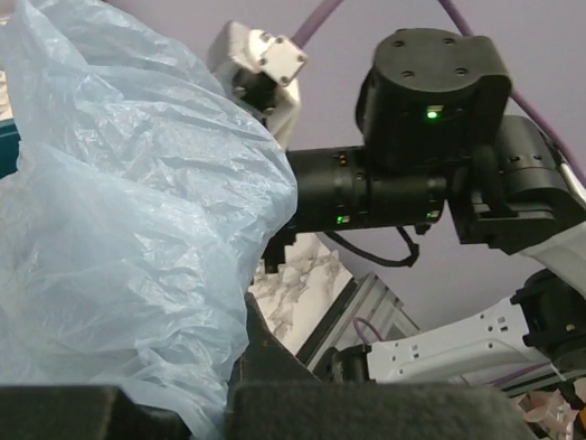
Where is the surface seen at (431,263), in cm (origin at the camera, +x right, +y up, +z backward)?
(24.7, -7.9, -88.7)

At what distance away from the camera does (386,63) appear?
26.0 cm

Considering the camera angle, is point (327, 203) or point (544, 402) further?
point (544, 402)

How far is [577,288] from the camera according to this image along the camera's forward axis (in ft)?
1.375

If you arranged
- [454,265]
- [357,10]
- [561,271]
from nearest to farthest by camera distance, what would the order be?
[561,271] < [357,10] < [454,265]

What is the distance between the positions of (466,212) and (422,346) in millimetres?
313

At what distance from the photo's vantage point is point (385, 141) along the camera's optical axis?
0.278 meters

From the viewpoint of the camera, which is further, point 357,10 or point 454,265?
point 454,265

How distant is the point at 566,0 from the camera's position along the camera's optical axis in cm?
62.7

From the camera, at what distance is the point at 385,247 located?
2.999ft

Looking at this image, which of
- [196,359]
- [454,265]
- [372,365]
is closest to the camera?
[196,359]

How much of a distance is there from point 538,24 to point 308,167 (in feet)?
1.671

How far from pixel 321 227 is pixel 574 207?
155 mm

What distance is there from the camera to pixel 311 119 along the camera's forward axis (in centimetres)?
87.1

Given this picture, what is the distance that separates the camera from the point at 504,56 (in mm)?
684

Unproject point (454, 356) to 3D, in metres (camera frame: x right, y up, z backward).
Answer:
(0.179, -0.152, -0.546)

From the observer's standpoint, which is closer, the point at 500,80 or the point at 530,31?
the point at 500,80

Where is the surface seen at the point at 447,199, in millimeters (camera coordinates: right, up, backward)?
(100, 13, -322)

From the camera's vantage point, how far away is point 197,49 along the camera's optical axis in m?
0.911

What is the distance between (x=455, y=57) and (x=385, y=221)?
0.106m

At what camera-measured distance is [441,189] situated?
1.005ft

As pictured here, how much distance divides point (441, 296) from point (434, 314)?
47 mm

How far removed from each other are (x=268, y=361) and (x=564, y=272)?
0.379 meters
